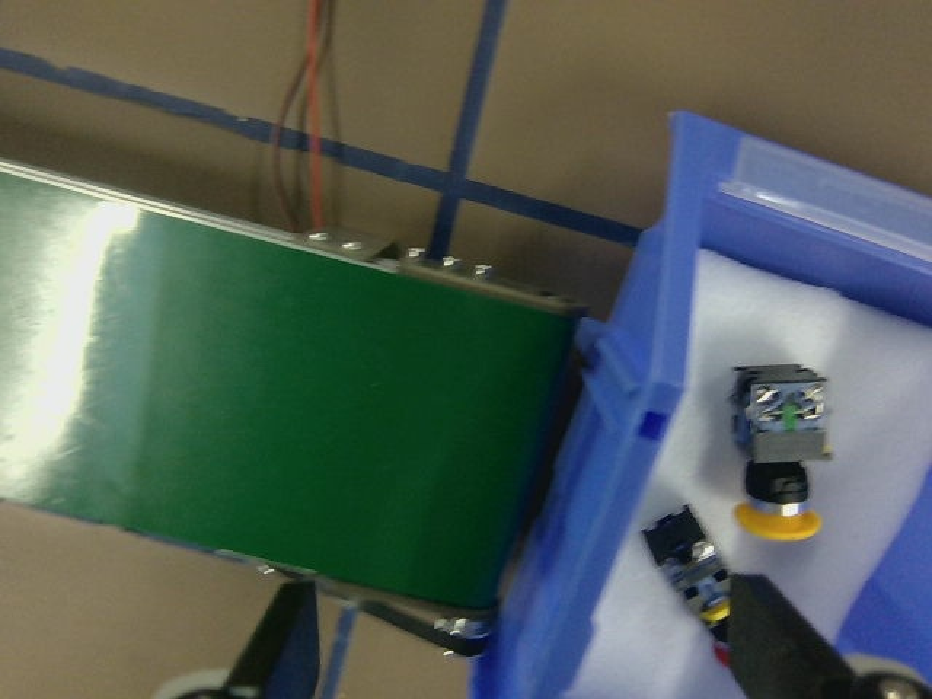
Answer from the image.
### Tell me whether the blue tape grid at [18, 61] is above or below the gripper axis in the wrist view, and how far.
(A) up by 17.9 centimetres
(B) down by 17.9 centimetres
A

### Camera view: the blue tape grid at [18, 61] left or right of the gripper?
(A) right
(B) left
B

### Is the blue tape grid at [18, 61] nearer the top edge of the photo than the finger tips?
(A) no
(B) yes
B

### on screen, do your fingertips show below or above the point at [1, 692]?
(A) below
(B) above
B

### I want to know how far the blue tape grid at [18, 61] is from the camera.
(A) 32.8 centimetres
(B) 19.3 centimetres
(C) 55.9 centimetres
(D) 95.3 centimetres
A

